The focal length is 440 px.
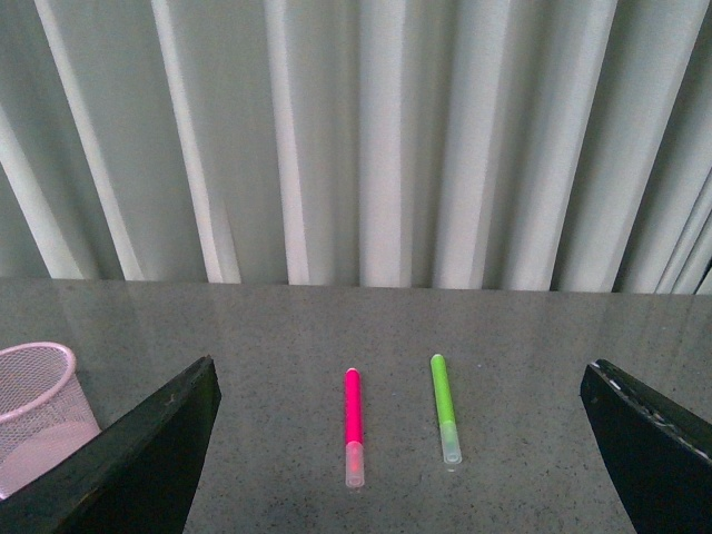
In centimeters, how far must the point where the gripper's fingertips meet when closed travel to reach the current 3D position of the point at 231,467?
34.2

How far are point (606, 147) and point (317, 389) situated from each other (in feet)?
1.508

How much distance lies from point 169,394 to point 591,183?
61.9 centimetres

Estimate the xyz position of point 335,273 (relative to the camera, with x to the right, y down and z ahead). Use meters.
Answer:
(-0.032, 0.001, 0.687)

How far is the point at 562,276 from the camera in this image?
66.0cm

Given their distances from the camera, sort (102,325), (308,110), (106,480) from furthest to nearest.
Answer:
(102,325) > (308,110) > (106,480)

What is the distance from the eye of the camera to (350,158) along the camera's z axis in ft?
1.971

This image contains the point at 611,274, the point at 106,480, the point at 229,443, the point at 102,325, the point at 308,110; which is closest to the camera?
the point at 106,480

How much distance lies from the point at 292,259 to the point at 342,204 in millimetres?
109

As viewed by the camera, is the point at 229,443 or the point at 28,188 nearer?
the point at 229,443

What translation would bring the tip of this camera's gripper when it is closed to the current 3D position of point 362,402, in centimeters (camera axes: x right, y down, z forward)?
(-0.2, 11.0, 35.1)

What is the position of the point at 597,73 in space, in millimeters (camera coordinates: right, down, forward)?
(267, -219, 485)

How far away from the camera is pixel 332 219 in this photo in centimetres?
63.8

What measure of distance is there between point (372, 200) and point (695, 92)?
0.402 meters

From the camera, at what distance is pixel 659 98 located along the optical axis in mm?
496

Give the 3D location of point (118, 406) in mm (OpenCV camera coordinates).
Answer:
(-245, 138, 452)

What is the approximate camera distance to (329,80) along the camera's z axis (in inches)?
21.34

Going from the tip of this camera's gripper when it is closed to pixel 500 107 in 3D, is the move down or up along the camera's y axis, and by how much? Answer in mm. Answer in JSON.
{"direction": "up", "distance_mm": 218}

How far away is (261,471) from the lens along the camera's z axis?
1.257ft

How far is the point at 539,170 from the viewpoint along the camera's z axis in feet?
1.878

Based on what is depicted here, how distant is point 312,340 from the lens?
0.544 meters

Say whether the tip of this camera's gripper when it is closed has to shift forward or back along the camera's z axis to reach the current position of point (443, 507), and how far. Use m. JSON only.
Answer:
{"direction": "forward", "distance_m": 0.251}

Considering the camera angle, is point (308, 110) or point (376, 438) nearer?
point (376, 438)

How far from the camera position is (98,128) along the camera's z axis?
550mm

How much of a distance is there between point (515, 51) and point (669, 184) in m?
0.266

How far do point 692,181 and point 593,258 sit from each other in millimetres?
146
